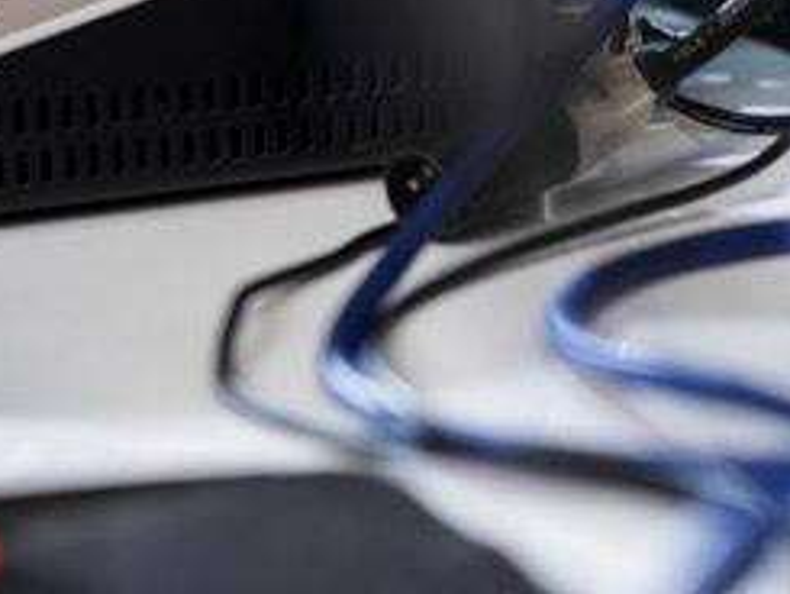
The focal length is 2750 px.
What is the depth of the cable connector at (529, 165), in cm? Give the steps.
Edge pixels: (400, 218), (652, 89)
Physical size ≈ 7.3 cm
Apparent size = √((652 - 400)² + (218 - 89)²) = 283 px
Distance from the camera = focal length · physical size / apparent size = 2750 · 7.3 / 283 = 70.9 cm
